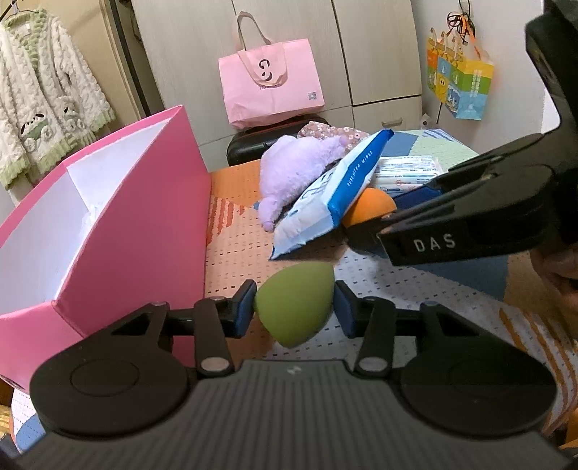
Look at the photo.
Left or right: which way does the open pink box at <145, 217> travel to reach the green egg-shaped sponge in this shot? Answer: Right
Is the green egg-shaped sponge too wide for a parallel gripper with a 2 centimetres stroke? Yes or no? Answer: Yes
With the green egg-shaped sponge as the fixed target, is the open pink box at <145, 217> moved down or up in the image? Answer: Down
